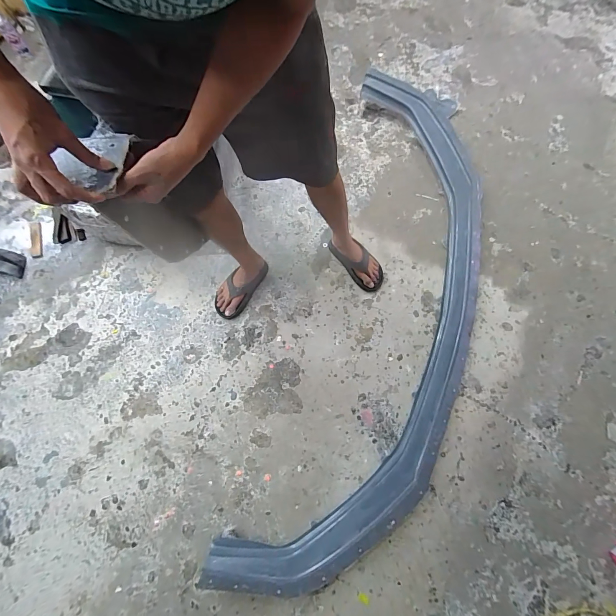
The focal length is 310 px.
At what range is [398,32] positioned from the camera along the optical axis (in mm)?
1653

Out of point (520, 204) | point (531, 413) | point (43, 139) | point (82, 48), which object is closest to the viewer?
point (43, 139)

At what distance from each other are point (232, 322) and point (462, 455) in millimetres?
910

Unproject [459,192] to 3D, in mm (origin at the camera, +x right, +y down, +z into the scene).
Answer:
(623, -476, 1263)

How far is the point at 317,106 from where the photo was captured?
57.6 cm

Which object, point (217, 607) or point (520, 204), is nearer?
point (217, 607)

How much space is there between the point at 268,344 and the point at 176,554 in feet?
2.30

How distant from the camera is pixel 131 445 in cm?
103.3

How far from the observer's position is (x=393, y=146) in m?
1.41

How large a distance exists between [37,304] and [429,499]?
155.9 centimetres

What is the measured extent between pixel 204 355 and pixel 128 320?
1.079 feet

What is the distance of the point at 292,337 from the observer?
112.4 centimetres

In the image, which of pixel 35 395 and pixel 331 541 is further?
pixel 35 395

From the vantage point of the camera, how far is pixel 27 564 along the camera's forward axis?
0.96m

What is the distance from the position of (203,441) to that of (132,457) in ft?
0.79

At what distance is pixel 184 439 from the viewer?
1035 millimetres

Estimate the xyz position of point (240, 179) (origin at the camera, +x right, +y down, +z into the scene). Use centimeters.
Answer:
(-29.0, -54.8, 131.1)

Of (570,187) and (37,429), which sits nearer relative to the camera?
(37,429)

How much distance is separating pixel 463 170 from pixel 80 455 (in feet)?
5.90

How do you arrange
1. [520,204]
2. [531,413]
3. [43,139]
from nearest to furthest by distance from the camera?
[43,139] → [531,413] → [520,204]

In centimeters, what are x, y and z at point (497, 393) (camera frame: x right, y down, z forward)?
(66.1, 29.8, 106.8)

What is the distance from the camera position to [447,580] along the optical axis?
91.8 centimetres

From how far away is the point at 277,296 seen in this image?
3.836ft
